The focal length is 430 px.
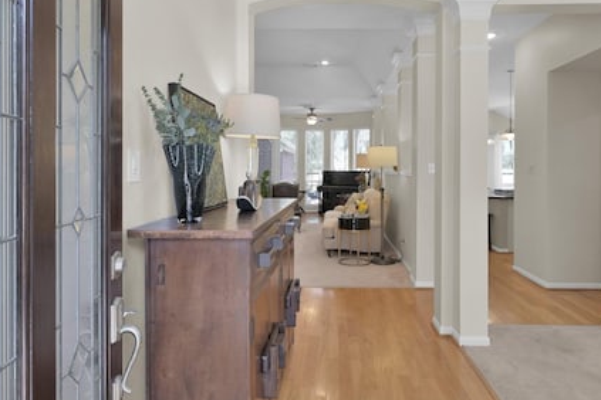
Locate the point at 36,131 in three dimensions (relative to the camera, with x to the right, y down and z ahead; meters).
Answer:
(-0.53, -0.14, 0.89)

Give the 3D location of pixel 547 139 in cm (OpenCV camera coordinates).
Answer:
(268, -66, 442)

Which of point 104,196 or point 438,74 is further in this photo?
point 438,74

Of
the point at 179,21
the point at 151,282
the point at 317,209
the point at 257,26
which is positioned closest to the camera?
the point at 151,282

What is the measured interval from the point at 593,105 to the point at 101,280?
499cm

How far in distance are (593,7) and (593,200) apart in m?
2.15

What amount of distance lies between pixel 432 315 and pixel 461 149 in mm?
1550

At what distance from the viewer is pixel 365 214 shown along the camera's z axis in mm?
5801

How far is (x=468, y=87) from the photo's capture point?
120 inches

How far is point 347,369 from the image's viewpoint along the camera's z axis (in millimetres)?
2808

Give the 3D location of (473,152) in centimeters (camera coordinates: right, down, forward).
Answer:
(129, -36, 307)

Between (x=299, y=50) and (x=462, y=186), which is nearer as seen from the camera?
(x=462, y=186)

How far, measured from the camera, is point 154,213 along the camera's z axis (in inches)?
69.9

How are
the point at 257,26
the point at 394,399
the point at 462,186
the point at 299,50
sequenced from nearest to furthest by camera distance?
the point at 394,399 < the point at 462,186 < the point at 257,26 < the point at 299,50

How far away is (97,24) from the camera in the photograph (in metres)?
1.24

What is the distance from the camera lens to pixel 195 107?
208 cm

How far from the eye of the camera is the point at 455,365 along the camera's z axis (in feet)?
9.37

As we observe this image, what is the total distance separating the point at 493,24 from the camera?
4.52 metres

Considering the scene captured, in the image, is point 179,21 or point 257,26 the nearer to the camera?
point 179,21

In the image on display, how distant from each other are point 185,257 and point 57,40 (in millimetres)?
807

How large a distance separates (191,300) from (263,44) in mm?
5227

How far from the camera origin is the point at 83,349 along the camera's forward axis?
4.09 feet

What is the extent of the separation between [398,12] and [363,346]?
11.4 ft
